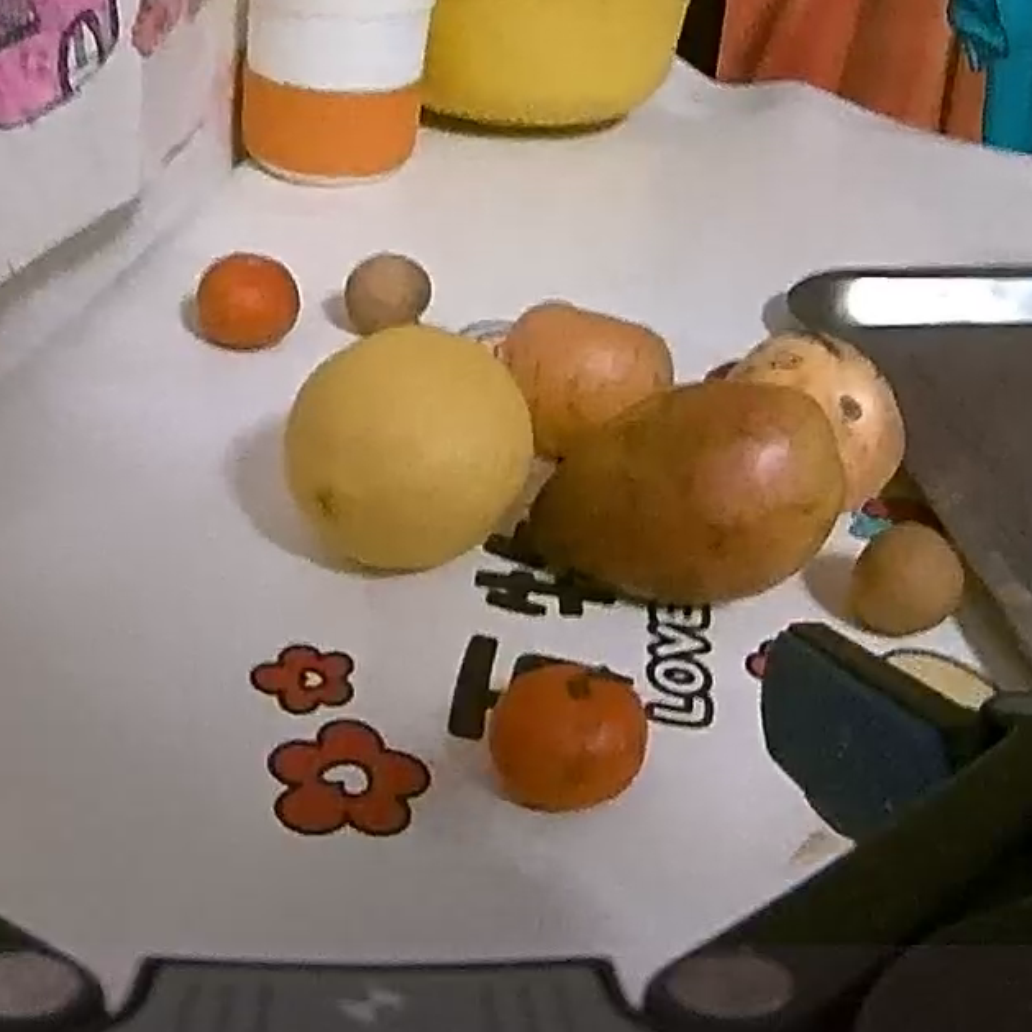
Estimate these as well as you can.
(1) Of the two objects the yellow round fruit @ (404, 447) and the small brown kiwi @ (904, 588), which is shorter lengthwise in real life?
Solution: small brown kiwi
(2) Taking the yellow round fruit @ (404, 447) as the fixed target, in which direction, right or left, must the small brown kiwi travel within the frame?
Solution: left
